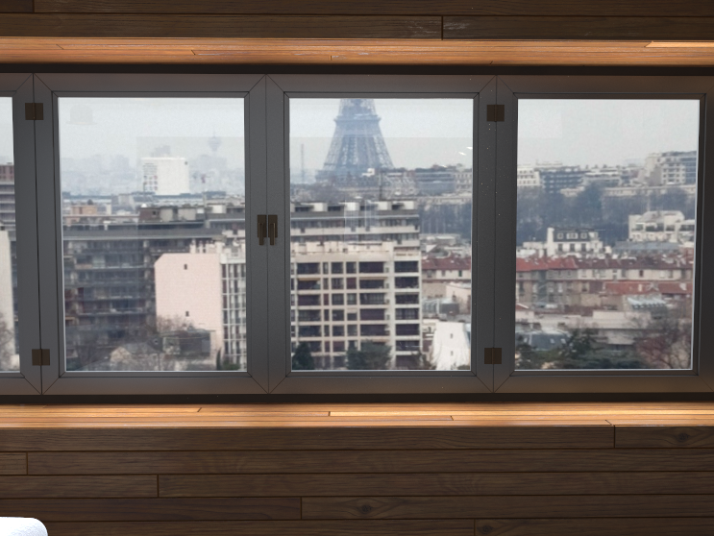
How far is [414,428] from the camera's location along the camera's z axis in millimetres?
3178

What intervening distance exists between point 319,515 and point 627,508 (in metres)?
1.17

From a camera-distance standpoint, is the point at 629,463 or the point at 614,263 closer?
the point at 629,463

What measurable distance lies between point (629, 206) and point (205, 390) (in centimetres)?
197

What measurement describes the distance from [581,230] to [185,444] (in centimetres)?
185

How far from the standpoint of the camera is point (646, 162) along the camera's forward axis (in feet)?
11.9

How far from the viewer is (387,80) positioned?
3577mm

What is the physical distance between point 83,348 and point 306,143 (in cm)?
128

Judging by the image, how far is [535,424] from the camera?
321cm

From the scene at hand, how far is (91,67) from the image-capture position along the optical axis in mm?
3573

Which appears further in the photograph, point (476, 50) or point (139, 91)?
point (139, 91)

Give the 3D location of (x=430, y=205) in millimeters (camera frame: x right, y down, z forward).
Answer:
(310, -266, 3618)

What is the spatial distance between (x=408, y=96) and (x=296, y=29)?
26.0 inches

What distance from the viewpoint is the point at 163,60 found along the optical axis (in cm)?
351

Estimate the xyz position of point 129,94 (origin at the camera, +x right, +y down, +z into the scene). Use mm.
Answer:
(-947, -720, 3583)

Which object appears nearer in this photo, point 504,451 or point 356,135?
point 504,451

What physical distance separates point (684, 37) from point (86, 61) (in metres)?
2.34

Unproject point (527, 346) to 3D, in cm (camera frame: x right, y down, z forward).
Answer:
(73, 34, 364)

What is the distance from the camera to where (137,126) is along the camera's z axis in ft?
11.8

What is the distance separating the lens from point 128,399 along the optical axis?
3.63 meters

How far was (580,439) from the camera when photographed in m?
3.18
